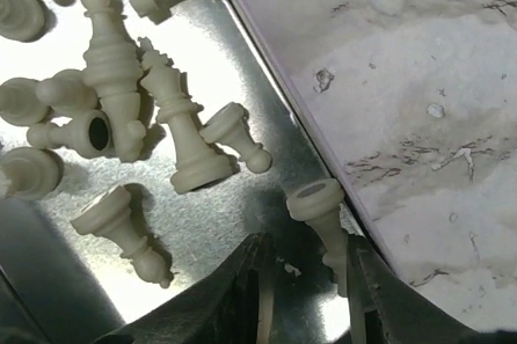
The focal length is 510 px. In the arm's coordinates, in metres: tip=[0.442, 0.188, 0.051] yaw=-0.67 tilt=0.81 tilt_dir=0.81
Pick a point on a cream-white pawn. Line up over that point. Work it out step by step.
Cream-white pawn: pixel (103, 219)
Going straight down, the gripper lands at: (304, 229)
Error right in the picture: about -0.063 m
Error up in the picture: about 0.007 m
Picture right, in the arm's axes = (cos(yaw), sin(yaw)) = (cos(-0.67), sin(-0.67)) = (0.784, -0.621)
Picture up, in the arm's axes = (-sin(yaw), cos(yaw)) = (0.621, 0.784)
Move = error right * picture right + error up * picture up = -0.063 * (0.784, -0.621) + 0.007 * (0.621, 0.784) = (-0.045, 0.045) m
Goal = tip + move = (0.442, 0.188) + (-0.045, 0.045) = (0.397, 0.233) m
Length of the move = sqrt((-0.045)^2 + 0.045^2) = 0.064 m
Lined up to begin with (within 0.02 m)? 0.064 >= 0.02, so no
